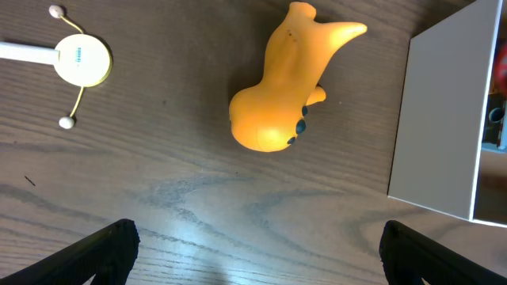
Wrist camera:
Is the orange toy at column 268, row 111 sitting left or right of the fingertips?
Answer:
Right
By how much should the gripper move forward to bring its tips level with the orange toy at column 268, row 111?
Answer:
13.2 cm
